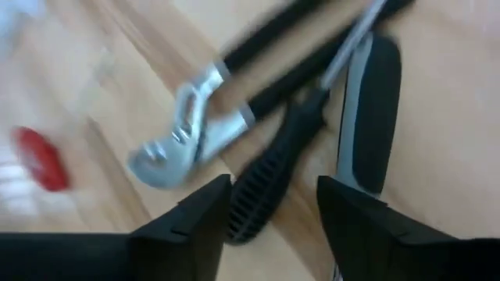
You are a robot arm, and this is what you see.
**For the metal shaft @ 362,28, the stationary target, which direction must the black handle @ 261,184 be moved horizontally in the image?**
right

**Starting at the metal shaft @ 362,28 in the picture, would you move down or up to reach the black handle @ 261,184?**
down

**Is a 0.02 m forward movement of the gripper going to undershoot the metal shaft @ 362,28 with the fingertips?**
yes

